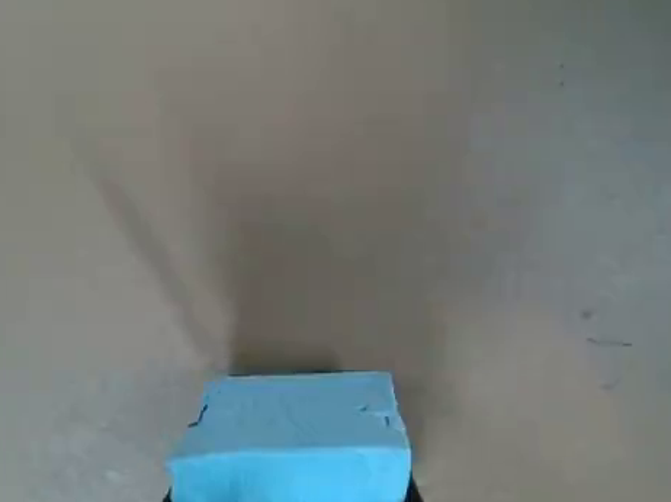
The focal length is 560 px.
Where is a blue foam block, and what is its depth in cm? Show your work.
Location: (291, 466)
Edges: (172, 499), (403, 499)
Size in the image = 403 − 172 = 231 px
Actual size ≈ 5.1 cm
Depth = focal length × actual size / size in the image = 560 × 5.1 / 231 = 12.4 cm
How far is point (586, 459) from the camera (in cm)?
21.6
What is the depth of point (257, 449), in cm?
12.4
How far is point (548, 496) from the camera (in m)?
0.216
